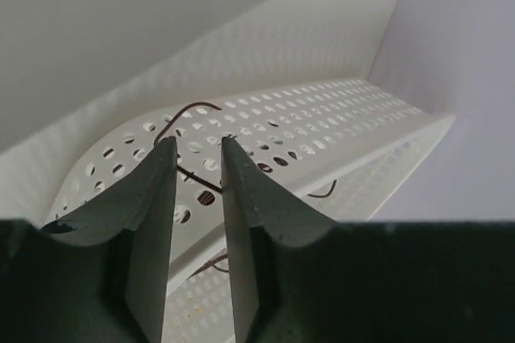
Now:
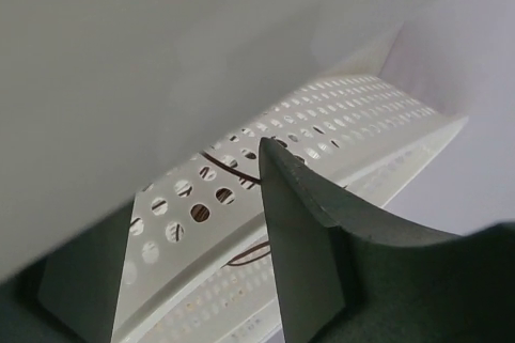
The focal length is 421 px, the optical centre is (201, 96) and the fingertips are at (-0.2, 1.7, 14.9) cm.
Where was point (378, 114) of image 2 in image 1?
[363, 115]
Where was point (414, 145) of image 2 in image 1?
[398, 144]
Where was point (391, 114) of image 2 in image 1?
[377, 115]
